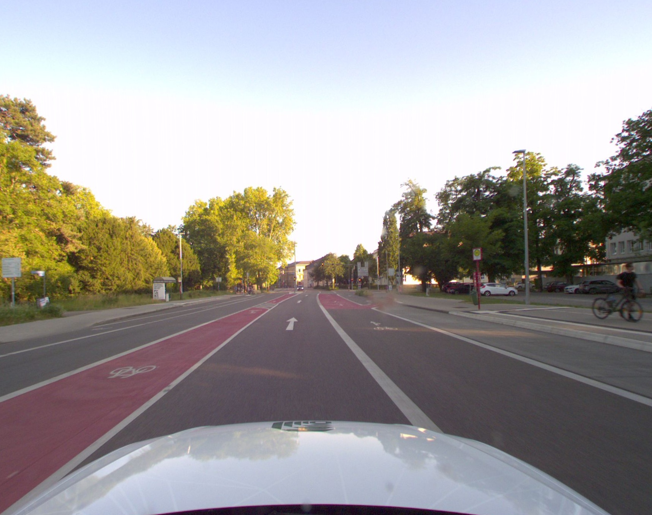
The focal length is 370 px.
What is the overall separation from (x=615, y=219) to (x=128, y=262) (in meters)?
72.7

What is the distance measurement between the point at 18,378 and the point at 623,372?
33.8 feet

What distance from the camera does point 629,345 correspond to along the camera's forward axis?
8.99 metres

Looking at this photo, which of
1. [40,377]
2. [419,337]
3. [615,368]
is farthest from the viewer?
[419,337]

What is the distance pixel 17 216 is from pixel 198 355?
34287 mm

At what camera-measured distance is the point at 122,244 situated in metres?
66.6

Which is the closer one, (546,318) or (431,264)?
(546,318)

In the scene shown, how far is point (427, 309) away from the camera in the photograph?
21877 millimetres

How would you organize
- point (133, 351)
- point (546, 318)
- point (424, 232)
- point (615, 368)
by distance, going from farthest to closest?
point (424, 232) > point (546, 318) > point (133, 351) > point (615, 368)

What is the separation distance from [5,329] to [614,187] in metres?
48.8

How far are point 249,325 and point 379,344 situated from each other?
19.6 ft

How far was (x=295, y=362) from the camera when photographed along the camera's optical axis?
685 cm

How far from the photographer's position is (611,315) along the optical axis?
1341 cm

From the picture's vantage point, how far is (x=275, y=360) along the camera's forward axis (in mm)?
6984

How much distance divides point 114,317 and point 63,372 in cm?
1582

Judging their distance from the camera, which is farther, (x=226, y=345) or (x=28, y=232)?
(x=28, y=232)

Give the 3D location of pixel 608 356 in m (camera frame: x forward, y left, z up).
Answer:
(7.65, -5.58, -1.98)

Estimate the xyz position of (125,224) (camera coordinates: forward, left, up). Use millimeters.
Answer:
(69946, 39833, 6356)

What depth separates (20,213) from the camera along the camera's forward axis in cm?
3054

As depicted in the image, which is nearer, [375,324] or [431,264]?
[375,324]

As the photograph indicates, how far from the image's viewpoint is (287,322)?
1409 cm

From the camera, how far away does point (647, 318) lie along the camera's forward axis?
40.4ft

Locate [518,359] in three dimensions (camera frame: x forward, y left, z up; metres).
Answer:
(7.24, -3.67, -1.96)
